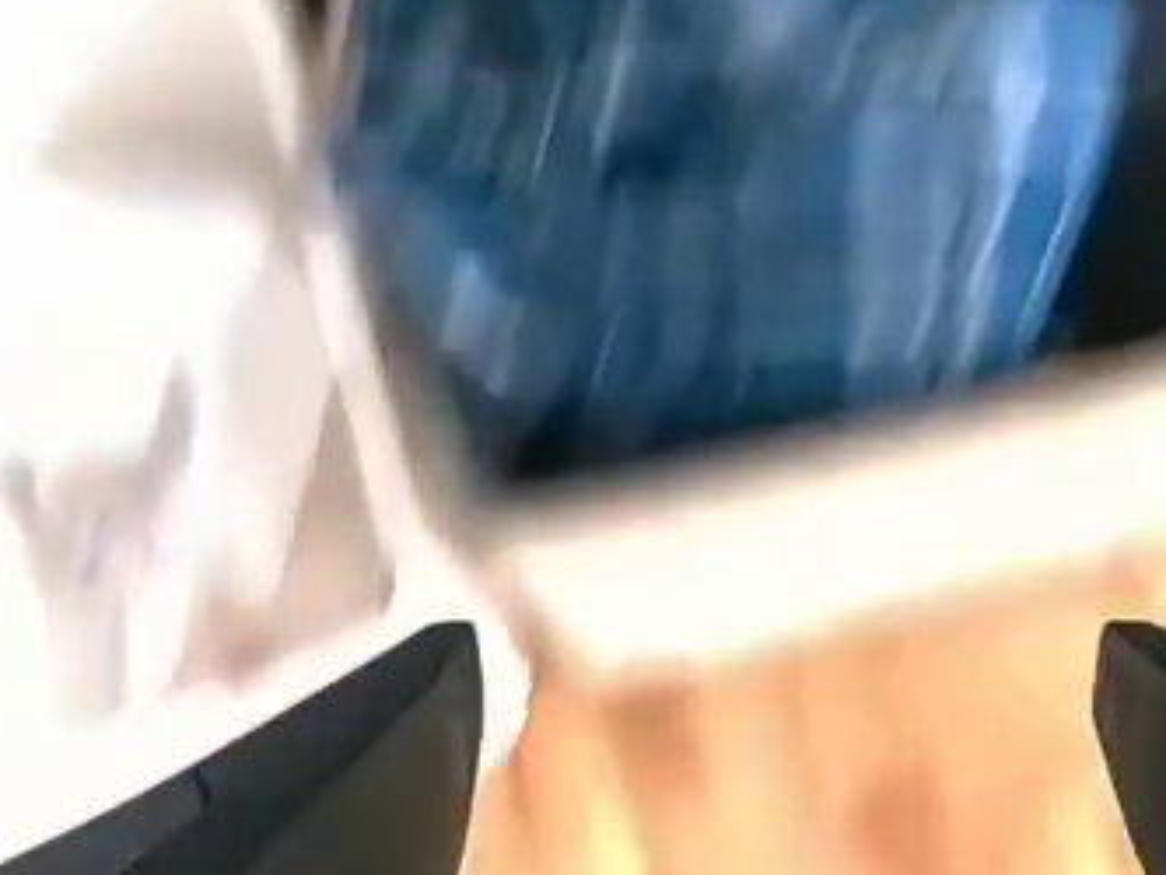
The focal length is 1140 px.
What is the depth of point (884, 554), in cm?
38.9
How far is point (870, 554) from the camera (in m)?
0.384
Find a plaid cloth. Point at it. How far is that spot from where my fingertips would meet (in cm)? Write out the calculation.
Where the fingertips would meet: pixel (787, 670), depth ≈ 10.9 cm
Plaid cloth: pixel (726, 141), depth ≈ 28.4 cm
Forward = object depth − fingertip depth = 28.4 − 10.9 = 17.5 cm
Right of the fingertips ≈ 0.2 cm
Down from the fingertips ≈ -10.2 cm
Total distance = √(forward² + right² + down²) = √(17.5² + 0.2² + (-10.2)²) = 20.3 cm
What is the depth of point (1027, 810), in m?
0.452
